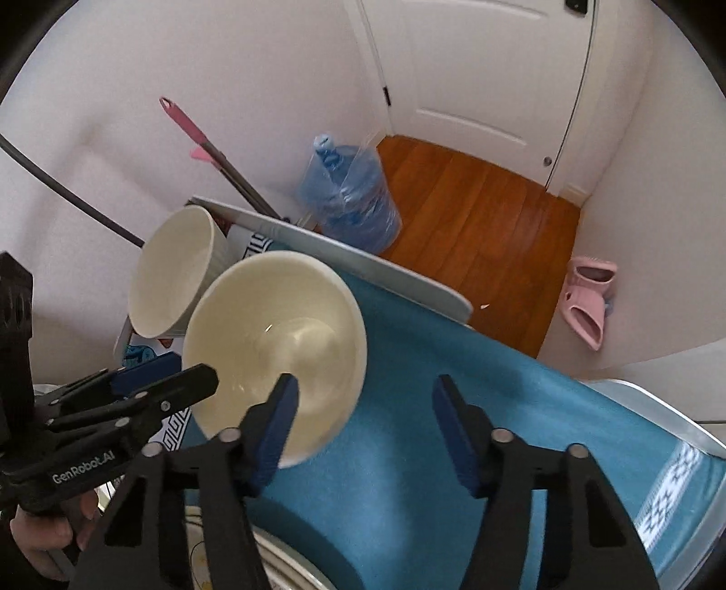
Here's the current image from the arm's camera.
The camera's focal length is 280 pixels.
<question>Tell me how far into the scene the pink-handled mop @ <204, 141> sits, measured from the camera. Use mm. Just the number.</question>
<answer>343</answer>
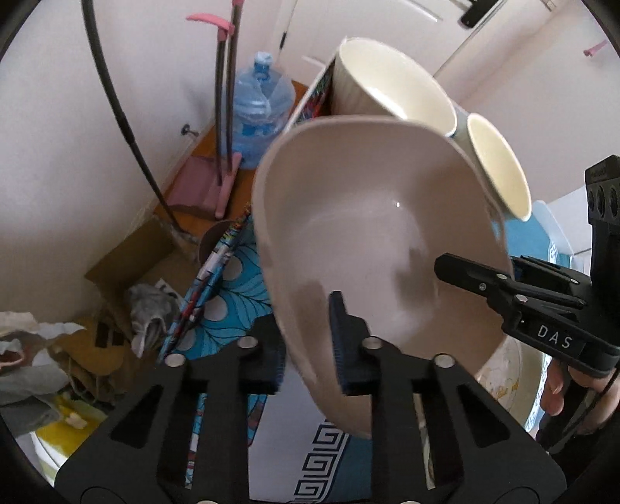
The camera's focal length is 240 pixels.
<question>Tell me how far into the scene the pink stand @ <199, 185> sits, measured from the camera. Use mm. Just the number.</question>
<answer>849</answer>
